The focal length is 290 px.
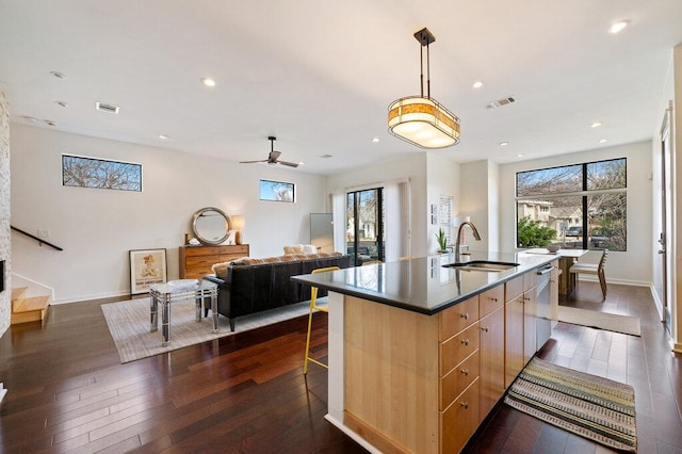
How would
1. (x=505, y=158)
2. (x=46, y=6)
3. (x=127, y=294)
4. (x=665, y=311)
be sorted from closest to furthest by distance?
1. (x=46, y=6)
2. (x=665, y=311)
3. (x=127, y=294)
4. (x=505, y=158)

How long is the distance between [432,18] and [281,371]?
10.2 ft

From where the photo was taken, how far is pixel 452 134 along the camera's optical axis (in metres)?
2.42

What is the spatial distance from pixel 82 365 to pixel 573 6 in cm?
500

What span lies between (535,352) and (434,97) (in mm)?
2952

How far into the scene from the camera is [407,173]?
6727 millimetres

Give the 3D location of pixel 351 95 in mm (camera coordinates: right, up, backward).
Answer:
(122, 1592, -3555)

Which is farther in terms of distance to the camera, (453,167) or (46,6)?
(453,167)

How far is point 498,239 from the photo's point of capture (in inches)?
295

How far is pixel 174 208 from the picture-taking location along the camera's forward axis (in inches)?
241

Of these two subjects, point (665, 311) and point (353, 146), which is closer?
point (665, 311)

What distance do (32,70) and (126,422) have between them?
11.5ft

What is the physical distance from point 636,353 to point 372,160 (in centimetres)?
551

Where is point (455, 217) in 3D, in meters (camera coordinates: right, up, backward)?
(2.83, 0.22, -7.26)

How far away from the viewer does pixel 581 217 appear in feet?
21.6

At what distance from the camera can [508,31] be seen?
7.85ft

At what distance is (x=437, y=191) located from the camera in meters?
6.61

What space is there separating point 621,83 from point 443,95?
6.30 feet

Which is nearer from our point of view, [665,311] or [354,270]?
[354,270]

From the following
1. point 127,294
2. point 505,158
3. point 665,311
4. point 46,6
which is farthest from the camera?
point 505,158

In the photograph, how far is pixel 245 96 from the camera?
11.7ft

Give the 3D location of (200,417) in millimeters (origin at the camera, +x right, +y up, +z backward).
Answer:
(-932, -1266, -1955)

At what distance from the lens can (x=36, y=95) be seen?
11.6 ft
